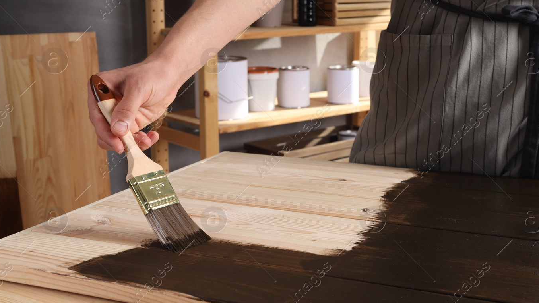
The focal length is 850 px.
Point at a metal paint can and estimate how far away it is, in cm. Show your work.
Location: (229, 88)
Endpoints: (225, 119), (235, 56)
Size in pixels = √((235 - 225)² + (119 - 56)²) = 64 px
Physical size ≈ 18.7 cm
Depth = focal length × physical size / size in pixels = 850 × 18.7 / 64 = 248.4 cm
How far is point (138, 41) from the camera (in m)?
2.546
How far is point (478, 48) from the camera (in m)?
1.634
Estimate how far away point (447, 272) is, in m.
1.351
